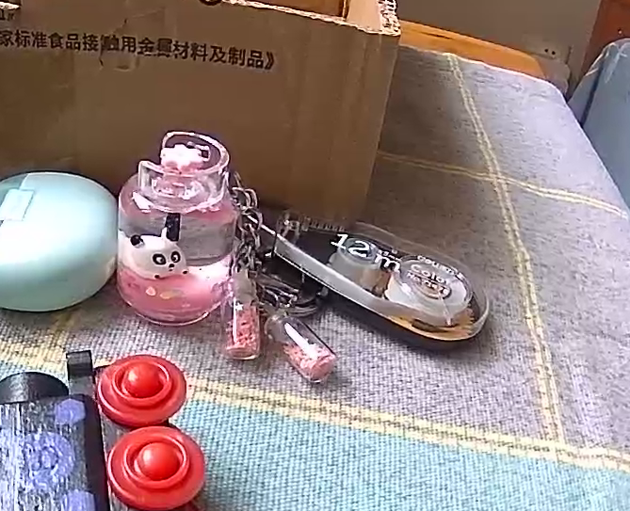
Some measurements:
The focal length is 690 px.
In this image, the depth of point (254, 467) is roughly seventeen centimetres.
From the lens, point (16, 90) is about twenty-one centimetres away.
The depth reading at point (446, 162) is thirty-two centimetres.
